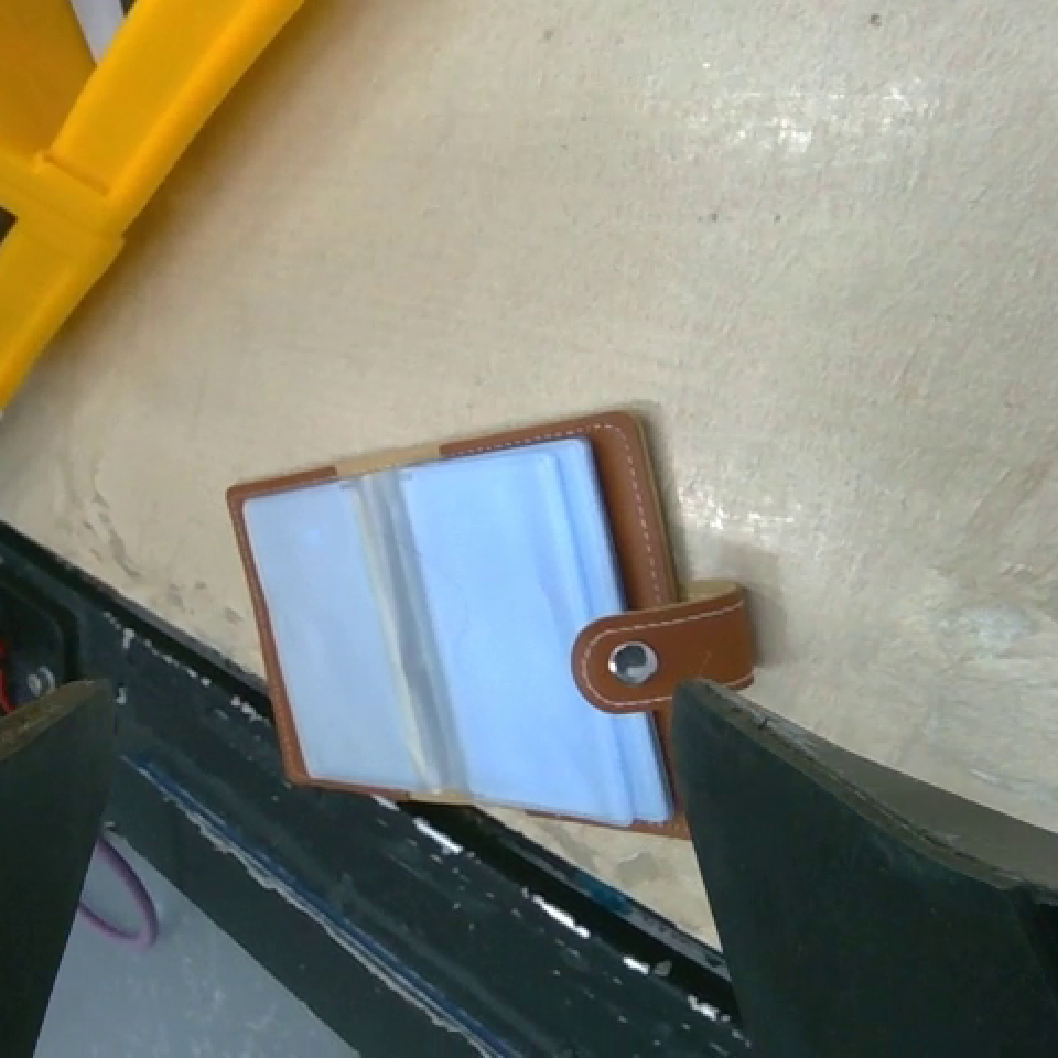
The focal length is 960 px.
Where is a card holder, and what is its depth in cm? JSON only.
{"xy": [338, 560], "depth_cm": 28.5}
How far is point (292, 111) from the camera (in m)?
0.27
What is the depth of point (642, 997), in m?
0.25
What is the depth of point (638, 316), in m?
0.21
